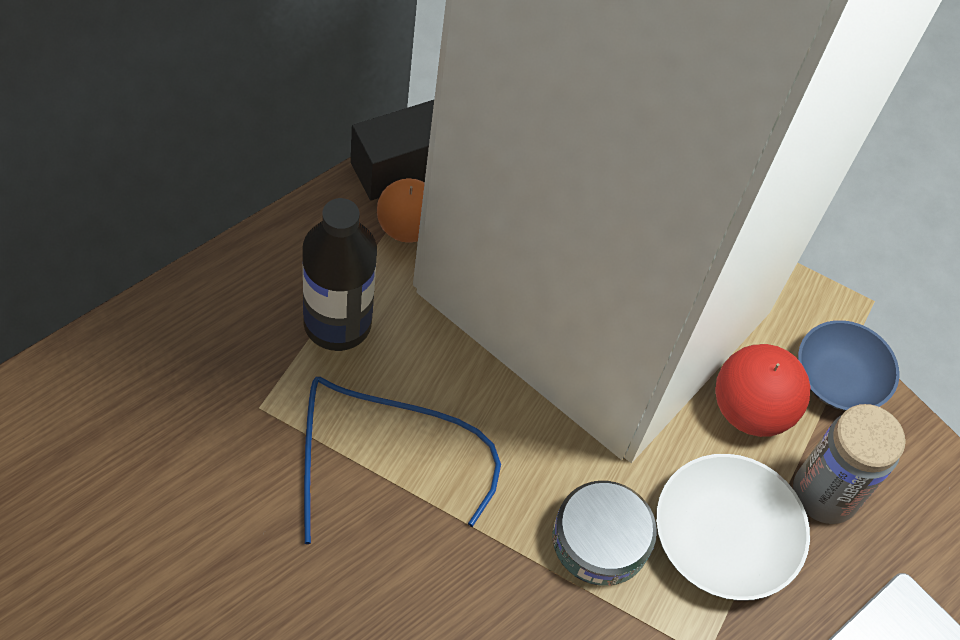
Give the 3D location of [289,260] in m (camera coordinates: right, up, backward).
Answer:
(-0.179, 0.056, -1.333)

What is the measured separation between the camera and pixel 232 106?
1605 millimetres

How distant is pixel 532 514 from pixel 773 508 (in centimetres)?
21.2

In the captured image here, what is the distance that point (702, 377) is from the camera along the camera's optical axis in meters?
1.268

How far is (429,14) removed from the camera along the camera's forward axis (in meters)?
2.512

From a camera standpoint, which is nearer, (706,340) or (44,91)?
(706,340)

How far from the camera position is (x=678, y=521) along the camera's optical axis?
1.230 metres

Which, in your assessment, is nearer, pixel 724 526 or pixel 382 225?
pixel 724 526

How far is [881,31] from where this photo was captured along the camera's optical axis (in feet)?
2.892

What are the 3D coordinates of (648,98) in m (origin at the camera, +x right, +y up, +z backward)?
(0.108, 0.142, -0.910)

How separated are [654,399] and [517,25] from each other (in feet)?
1.161

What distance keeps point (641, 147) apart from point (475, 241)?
268 millimetres

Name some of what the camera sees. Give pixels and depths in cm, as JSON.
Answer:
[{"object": "can", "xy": [604, 533], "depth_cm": 118.7}, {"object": "jar", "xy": [849, 463], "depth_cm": 115.8}]

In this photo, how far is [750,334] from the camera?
1342 mm

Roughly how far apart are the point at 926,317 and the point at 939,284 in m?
0.073

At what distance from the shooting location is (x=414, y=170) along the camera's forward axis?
53.67 inches

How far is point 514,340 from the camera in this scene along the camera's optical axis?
1254 mm

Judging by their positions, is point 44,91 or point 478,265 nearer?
point 478,265
